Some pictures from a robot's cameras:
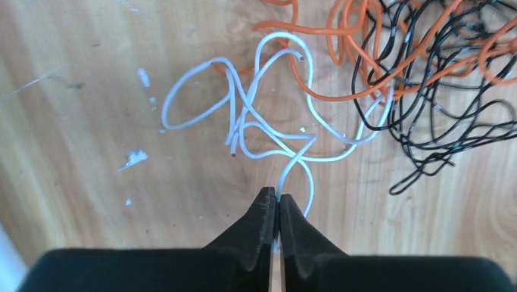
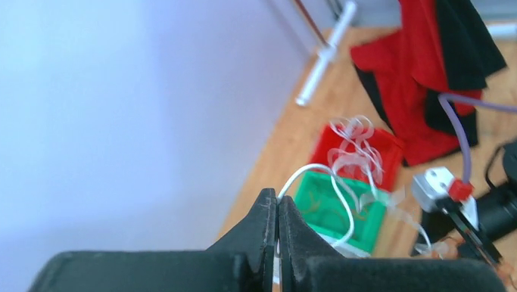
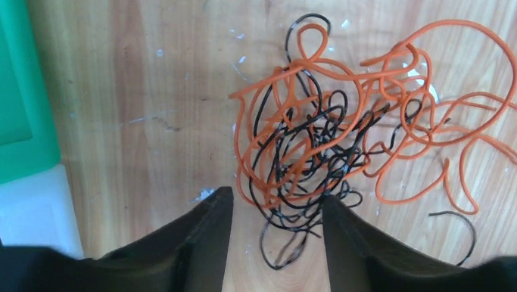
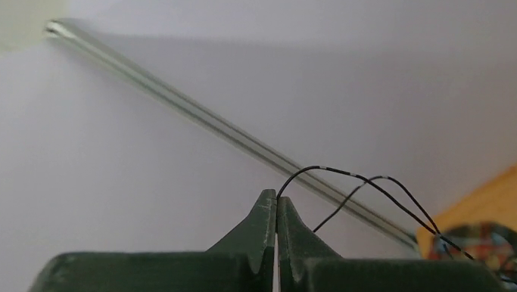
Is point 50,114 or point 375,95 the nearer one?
Looks like point 50,114.

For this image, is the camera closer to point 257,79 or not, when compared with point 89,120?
no

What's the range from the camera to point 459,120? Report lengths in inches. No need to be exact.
The depth is 25 inches.

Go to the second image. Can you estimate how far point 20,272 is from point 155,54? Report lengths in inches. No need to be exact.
18 inches or so.

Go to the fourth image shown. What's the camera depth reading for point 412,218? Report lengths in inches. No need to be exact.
That's 31 inches.

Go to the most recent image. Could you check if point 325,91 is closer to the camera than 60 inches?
yes

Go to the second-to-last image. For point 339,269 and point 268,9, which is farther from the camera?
Point 268,9 is farther.

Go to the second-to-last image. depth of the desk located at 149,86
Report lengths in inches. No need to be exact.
Maybe 7 inches.

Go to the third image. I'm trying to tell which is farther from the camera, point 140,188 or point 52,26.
My answer is point 140,188.

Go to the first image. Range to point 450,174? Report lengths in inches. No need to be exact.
Approximately 7 inches.

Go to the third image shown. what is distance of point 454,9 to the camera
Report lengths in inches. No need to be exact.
Close to 6 inches.

